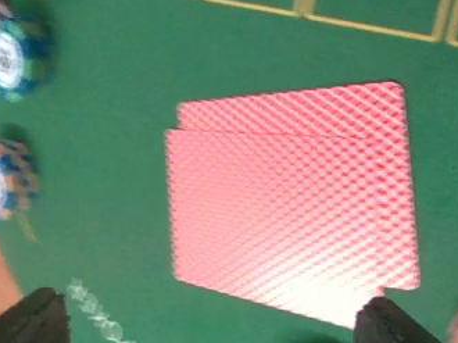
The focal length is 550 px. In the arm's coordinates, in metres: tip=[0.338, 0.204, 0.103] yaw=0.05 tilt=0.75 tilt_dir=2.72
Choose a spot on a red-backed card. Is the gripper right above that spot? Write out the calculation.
Red-backed card: pixel (272, 222)
Where the gripper would land: (406, 214)
Gap right in the picture ≈ -0.048 m
Gap up in the picture ≈ -0.012 m
Picture right, in the arm's axes = (cos(yaw), sin(yaw)) = (cos(0.05), sin(0.05)) = (0.999, 0.050)
Picture up, in the arm's axes = (-sin(yaw), cos(yaw)) = (-0.050, 0.999)
Move = gap right × picture right + gap up × picture up = -0.048 × (0.999, 0.050) + (-0.012) × (-0.050, 0.999) = (-0.047, -0.014) m
Goal = tip + move = (0.338, 0.204) + (-0.047, -0.014) = (0.291, 0.190) m
Distance to move = √((-0.047)² + (-0.014)²) = 0.049 m
Lined up (within 0.02 m)? 0.049 ≥ 0.02, so no
